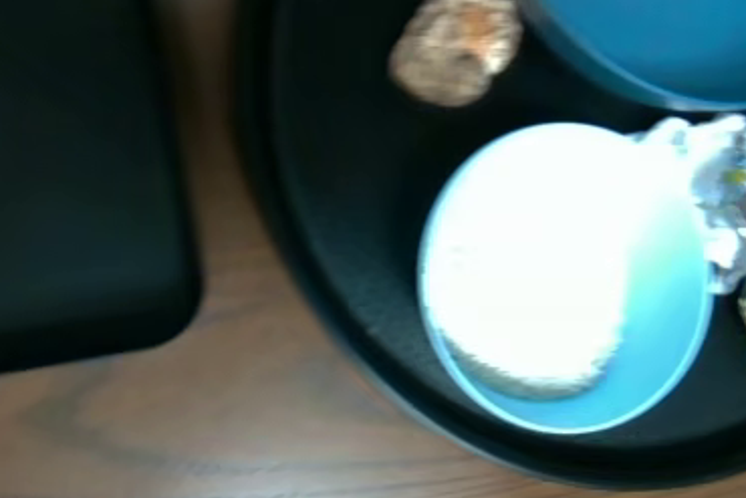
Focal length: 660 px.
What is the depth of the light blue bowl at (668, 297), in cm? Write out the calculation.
Actual span ≈ 11.9 cm
Edge pixels: (534, 128), (592, 429)
Apparent span = sqrt((592 - 534)^2 + (429 - 128)^2) = 307 px
Depth = focal length * actual span / apparent span = 660 * 11.9 / 307 = 25.6 cm
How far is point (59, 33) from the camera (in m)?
0.267
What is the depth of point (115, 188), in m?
0.272
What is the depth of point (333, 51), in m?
0.282
